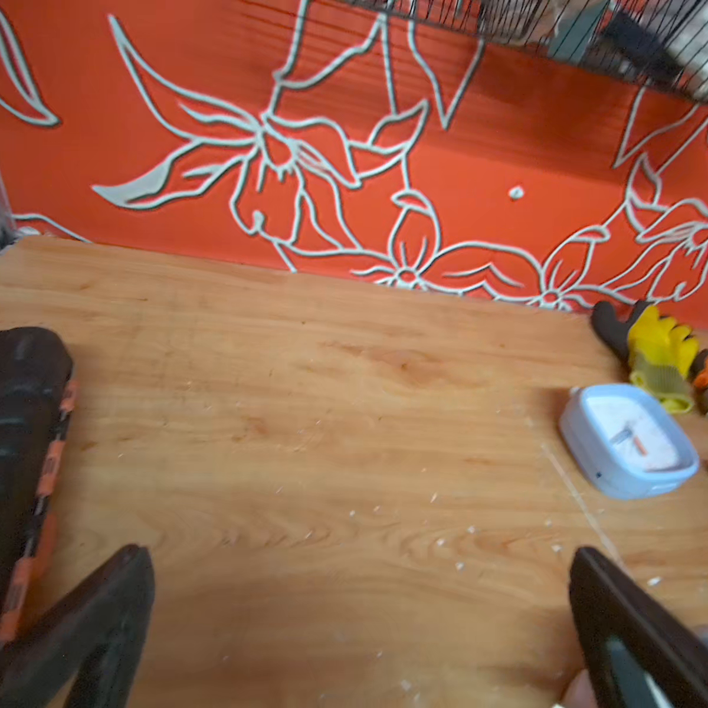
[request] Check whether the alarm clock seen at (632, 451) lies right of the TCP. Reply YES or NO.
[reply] YES
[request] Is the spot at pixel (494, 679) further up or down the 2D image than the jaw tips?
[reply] down
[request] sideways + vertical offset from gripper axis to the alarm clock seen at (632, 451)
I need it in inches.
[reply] right: 8.5 inches, down: 5.3 inches
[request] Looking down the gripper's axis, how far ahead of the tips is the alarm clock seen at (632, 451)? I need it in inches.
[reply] 7.5 inches
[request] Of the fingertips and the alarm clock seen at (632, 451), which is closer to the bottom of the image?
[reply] the fingertips
